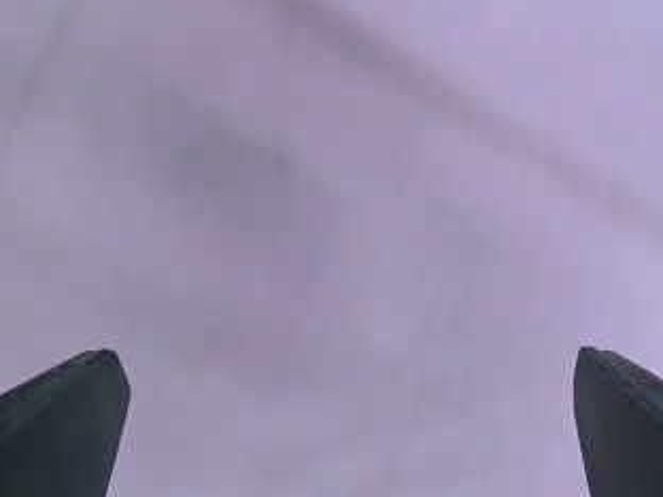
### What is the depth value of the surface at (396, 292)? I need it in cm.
About 23.0 centimeters.

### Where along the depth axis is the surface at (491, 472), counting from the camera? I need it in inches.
The camera is 9.7 inches from the surface at (491, 472).

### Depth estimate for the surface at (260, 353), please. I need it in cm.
22.9 centimeters.

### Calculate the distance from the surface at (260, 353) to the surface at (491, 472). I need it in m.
approx 0.080 meters

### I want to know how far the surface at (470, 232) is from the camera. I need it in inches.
The surface at (470, 232) sits about 9.0 inches away.

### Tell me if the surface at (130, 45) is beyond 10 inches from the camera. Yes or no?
no

